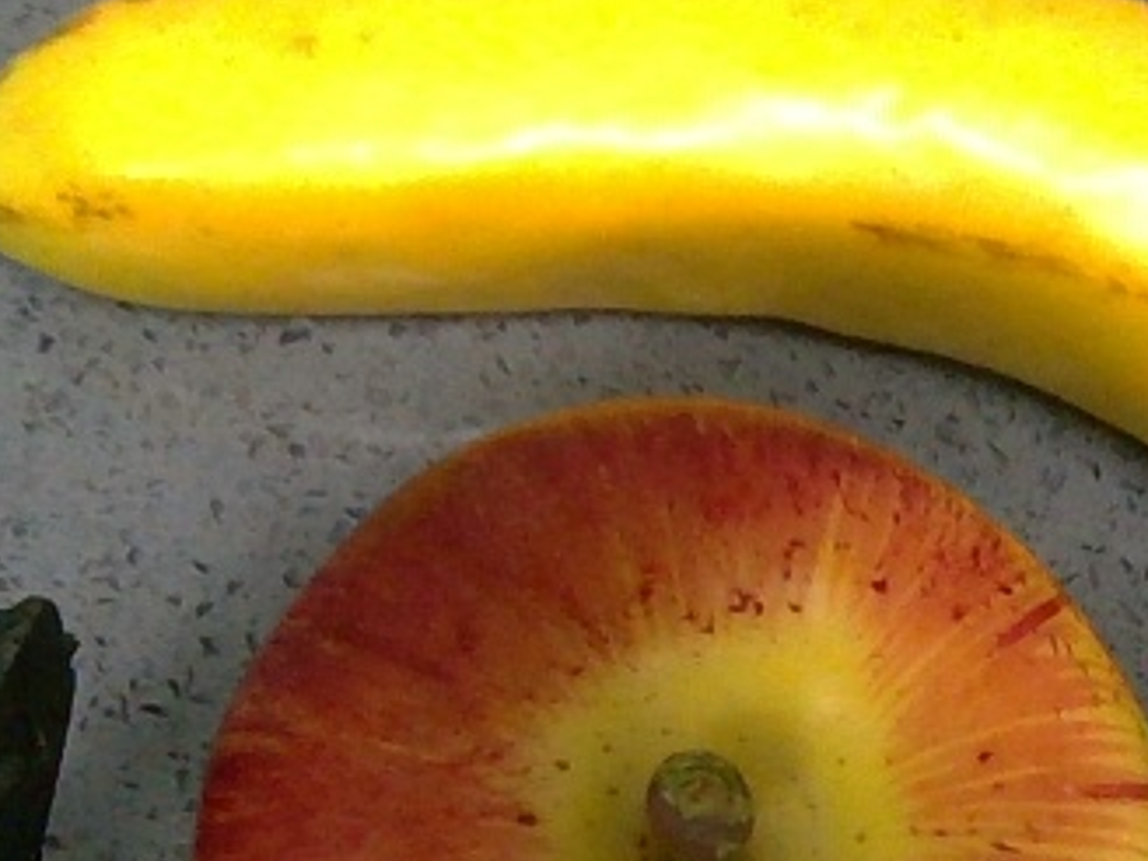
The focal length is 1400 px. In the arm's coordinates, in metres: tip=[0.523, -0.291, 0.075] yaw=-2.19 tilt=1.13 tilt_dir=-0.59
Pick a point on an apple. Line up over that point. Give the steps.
Apple: pixel (701, 817)
Spot straight below the gripper: (625, 622)
Error right in the picture ≈ 0.003 m
Error up in the picture ≈ -0.018 m
Picture right, in the arm's axes = (cos(yaw), sin(yaw)) = (cos(-2.19), sin(-2.19)) = (-0.580, -0.814)
Picture up, in the arm's axes = (-sin(yaw), cos(yaw)) = (0.814, -0.580)
Move = error right · picture right + error up · picture up = 0.003 · (-0.580, -0.814) + (-0.018) · (0.814, -0.580) = (-0.016, 0.008) m
Goal = tip + move = (0.523, -0.291) + (-0.016, 0.008) = (0.507, -0.283) m
Length of the move = √((-0.016)² + 0.008²) = 0.018 m
Lined up before moving (within 0.02 m)? 0.018 < 0.02, so yes
